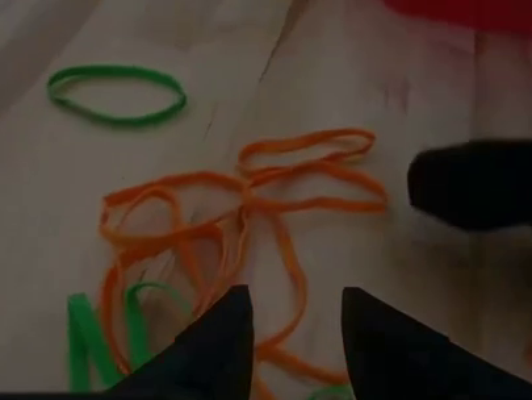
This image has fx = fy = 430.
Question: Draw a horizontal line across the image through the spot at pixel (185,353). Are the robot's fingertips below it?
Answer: nope

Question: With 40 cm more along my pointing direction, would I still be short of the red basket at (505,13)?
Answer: nope

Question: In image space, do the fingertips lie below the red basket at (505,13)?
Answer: yep

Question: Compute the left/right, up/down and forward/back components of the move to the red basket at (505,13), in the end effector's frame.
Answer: right: 17.4 cm, up: 10.5 cm, forward: 26.4 cm

